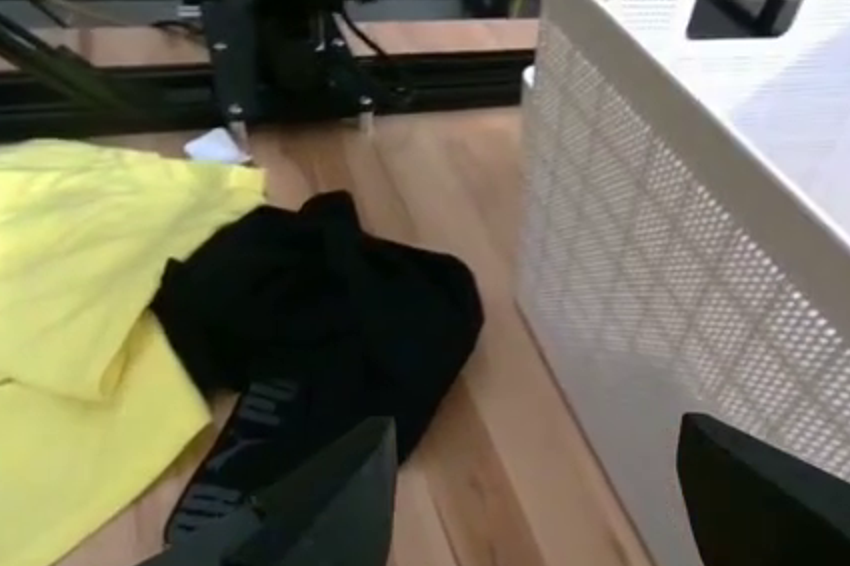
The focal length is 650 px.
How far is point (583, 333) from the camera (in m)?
0.354
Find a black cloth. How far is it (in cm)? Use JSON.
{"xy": [321, 317], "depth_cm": 36.5}
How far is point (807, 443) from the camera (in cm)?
20.9
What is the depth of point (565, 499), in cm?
35.4
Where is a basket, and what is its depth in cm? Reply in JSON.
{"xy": [819, 261], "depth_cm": 18.6}
